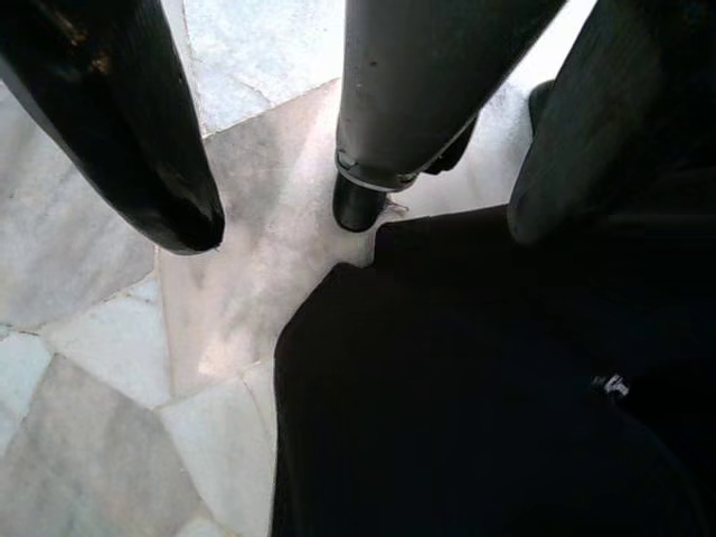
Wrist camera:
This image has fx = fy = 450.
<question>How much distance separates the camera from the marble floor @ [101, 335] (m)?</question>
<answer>0.594 meters</answer>
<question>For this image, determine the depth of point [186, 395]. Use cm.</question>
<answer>60.5 centimeters</answer>
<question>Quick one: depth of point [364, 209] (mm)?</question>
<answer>537 millimeters</answer>
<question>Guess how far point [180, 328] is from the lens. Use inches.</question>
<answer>23.6 inches</answer>
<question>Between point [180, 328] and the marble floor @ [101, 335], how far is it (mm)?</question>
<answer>106 millimeters</answer>
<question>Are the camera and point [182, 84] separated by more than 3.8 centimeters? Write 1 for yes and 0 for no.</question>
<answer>1</answer>
